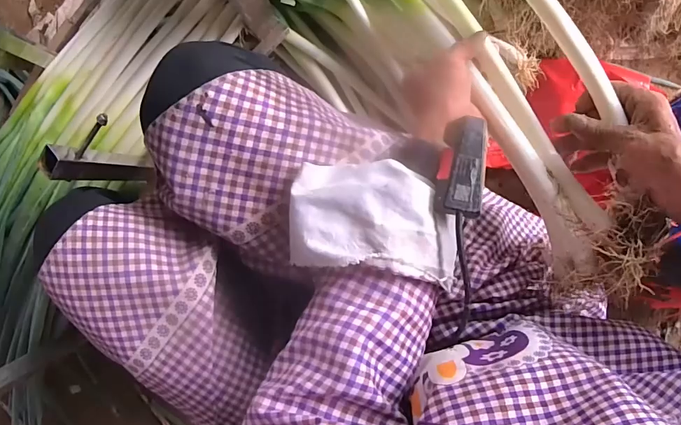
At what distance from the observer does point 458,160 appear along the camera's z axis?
293 mm

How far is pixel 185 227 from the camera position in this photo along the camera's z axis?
35.5cm

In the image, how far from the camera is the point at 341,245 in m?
0.290

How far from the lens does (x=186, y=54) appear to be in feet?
1.034

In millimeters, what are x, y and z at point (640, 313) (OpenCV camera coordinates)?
(701, 270, 837)

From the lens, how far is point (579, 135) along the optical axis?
305 millimetres

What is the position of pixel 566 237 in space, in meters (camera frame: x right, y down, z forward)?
(0.185, 0.024, 0.322)

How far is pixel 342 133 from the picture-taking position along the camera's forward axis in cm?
32.9

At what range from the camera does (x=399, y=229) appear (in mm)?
291

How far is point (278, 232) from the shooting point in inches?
12.78

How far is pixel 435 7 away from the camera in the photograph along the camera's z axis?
41.4cm
